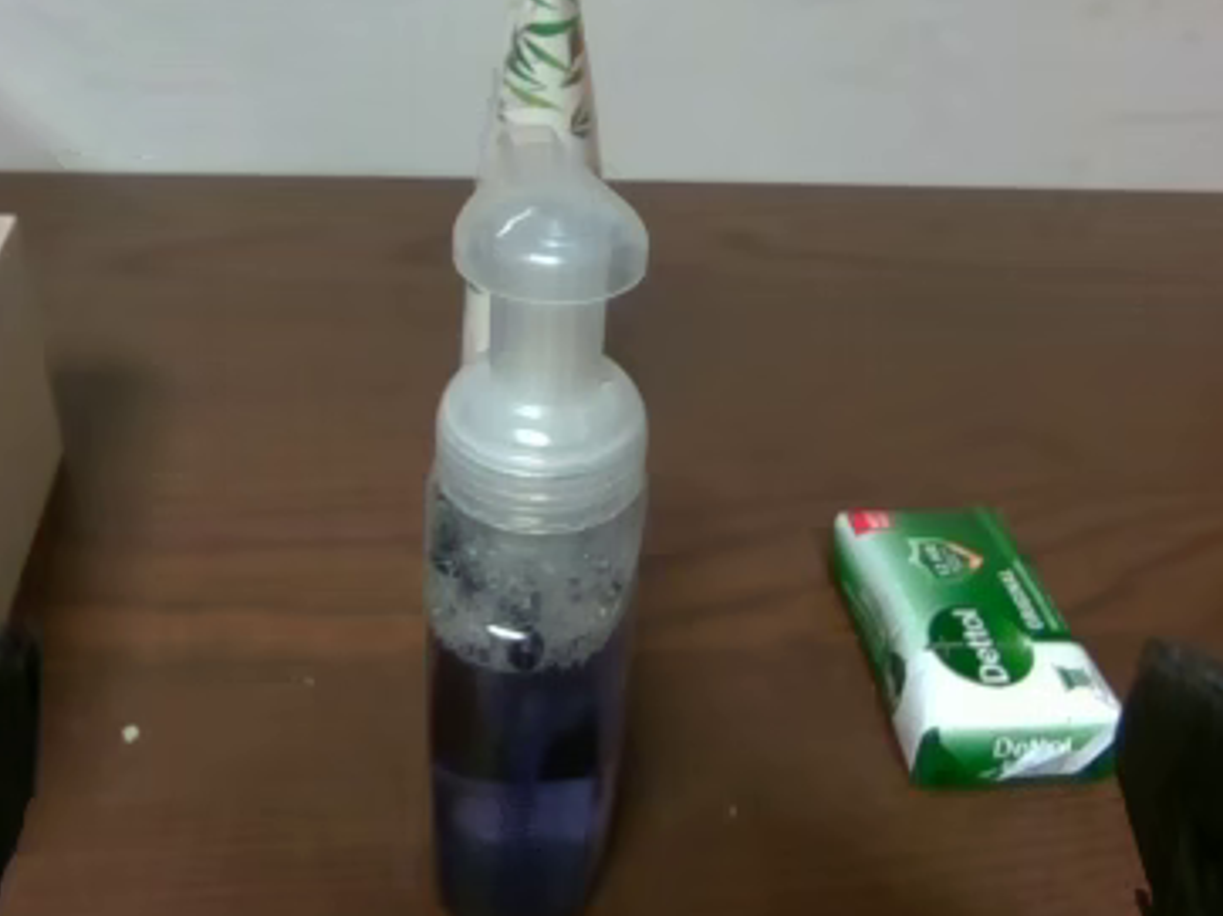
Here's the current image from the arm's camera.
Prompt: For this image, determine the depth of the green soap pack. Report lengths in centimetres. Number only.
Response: 28.1

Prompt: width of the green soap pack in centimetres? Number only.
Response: 5.4

